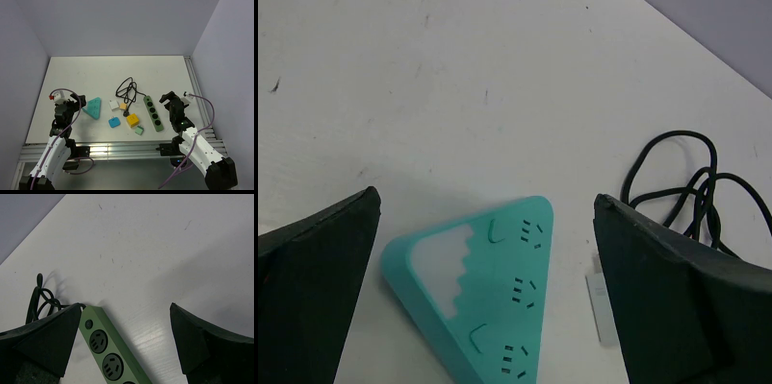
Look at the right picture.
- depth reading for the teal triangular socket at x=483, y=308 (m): 0.228
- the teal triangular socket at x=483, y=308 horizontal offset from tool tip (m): 0.004 left
